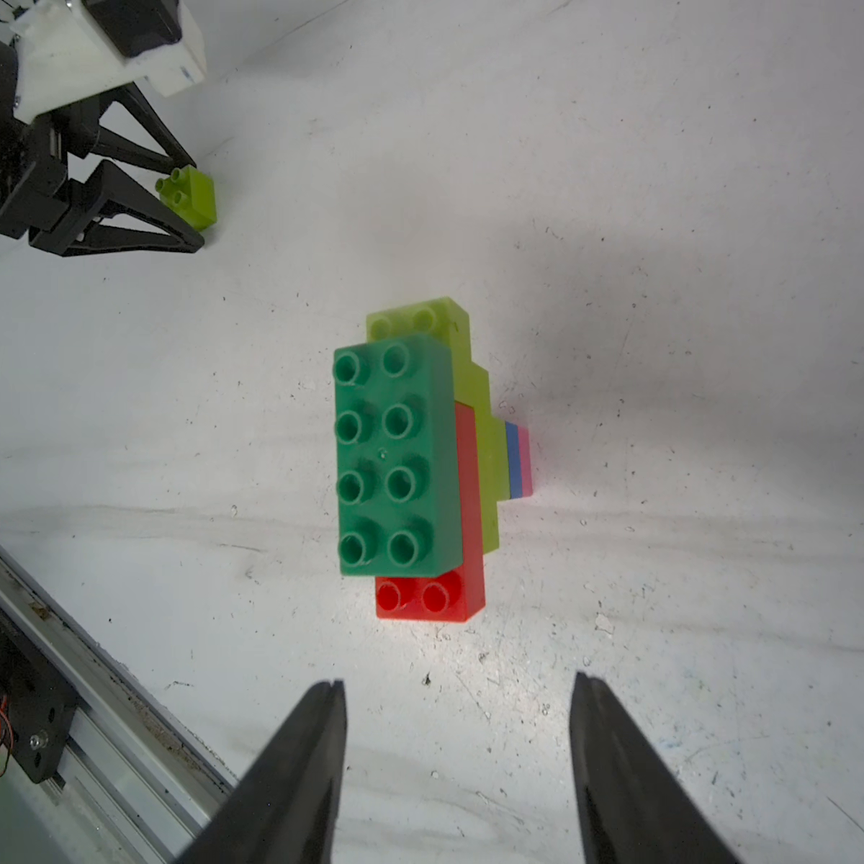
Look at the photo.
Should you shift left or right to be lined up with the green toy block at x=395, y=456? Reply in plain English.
With the gripper as reference, the green toy block at x=395, y=456 sits to the left.

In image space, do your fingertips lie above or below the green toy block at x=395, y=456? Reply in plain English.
The fingertips appear below the green toy block at x=395, y=456 in the picture.

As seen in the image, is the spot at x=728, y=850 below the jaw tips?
Yes.

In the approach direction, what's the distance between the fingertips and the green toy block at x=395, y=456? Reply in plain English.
The green toy block at x=395, y=456 lies ahead of the gripper tips, along the gripper axis, by 2.3 inches.

